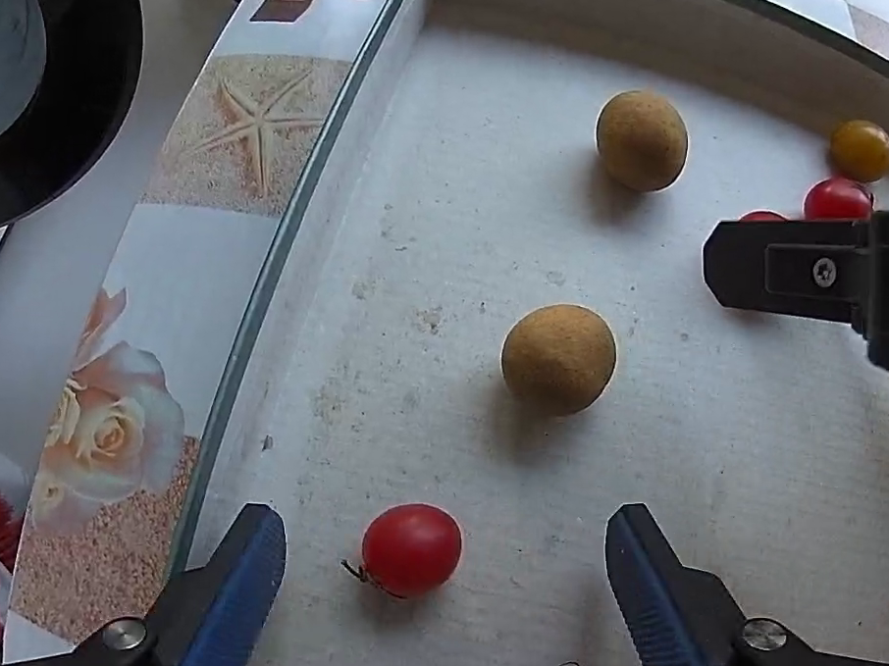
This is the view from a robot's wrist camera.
Relative to the red cherry tomato near (412, 550), which way is the shallow white tray near (734, 501) in the photo: right or left? -> right
Is the red cherry tomato near (412, 550) too wide to fit in a gripper that opens to 4.9cm? -> no
